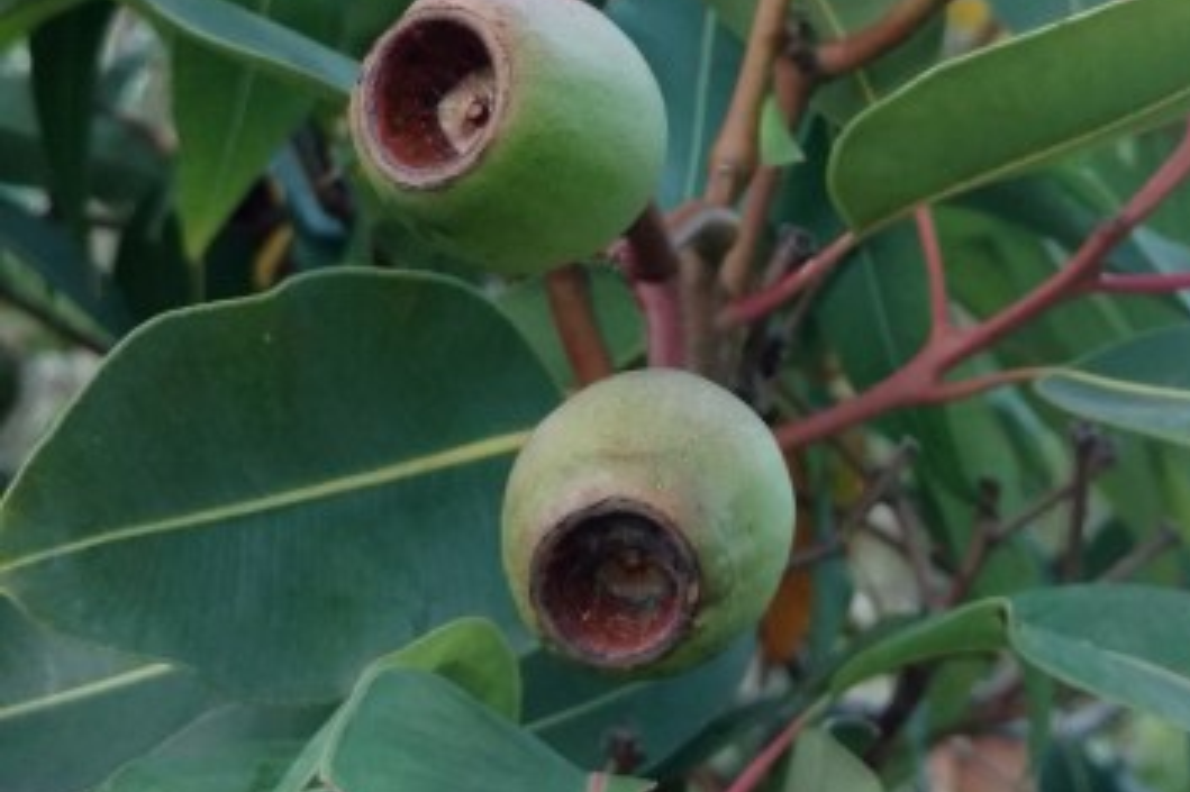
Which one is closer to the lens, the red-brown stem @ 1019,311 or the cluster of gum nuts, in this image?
The cluster of gum nuts.
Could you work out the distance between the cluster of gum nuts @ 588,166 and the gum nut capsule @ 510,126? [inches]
0.4 in.
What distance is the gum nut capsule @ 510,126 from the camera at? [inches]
10.9 in.
